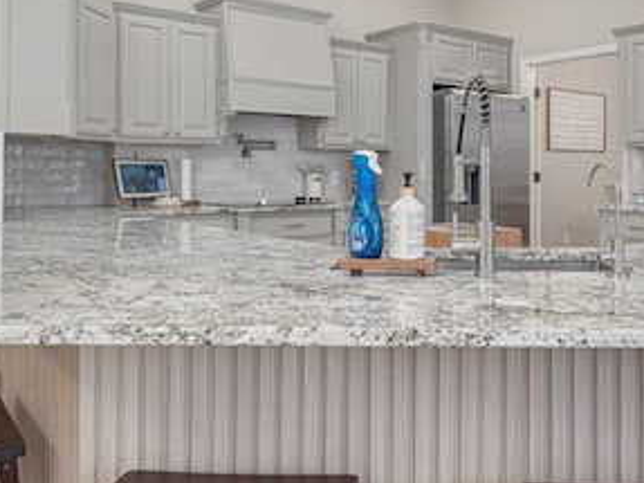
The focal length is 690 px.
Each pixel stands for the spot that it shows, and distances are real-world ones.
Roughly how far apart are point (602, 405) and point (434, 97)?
4394mm

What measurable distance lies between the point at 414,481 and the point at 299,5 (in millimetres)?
4654

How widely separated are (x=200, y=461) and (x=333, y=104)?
4070mm

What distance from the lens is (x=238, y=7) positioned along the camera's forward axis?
4726mm

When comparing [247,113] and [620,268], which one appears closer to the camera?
[620,268]

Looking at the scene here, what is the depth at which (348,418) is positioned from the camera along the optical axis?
1.36 meters

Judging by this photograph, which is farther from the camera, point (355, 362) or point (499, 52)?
point (499, 52)

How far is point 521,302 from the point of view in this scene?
3.81 feet

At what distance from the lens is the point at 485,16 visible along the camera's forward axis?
235 inches

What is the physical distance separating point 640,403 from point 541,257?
78 cm

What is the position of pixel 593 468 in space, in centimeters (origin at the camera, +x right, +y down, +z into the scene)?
(51, 42, 127)

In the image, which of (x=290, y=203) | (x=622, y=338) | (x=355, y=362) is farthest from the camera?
(x=290, y=203)

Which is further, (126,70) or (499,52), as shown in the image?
(499,52)

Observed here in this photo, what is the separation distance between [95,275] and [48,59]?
7.57 feet

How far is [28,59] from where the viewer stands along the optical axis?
3.43m

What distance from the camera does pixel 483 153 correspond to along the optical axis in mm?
1500

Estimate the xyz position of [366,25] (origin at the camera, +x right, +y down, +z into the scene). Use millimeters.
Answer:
(395, -1870, 5768)

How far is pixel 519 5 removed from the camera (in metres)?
5.65

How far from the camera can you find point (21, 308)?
1.21 metres

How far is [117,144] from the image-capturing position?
15.3 ft

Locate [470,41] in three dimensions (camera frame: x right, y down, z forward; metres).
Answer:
(1.24, -1.67, 5.47)

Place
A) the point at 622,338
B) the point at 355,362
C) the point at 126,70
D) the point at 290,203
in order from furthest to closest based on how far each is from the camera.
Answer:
the point at 290,203 → the point at 126,70 → the point at 355,362 → the point at 622,338

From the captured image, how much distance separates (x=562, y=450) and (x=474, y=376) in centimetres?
21
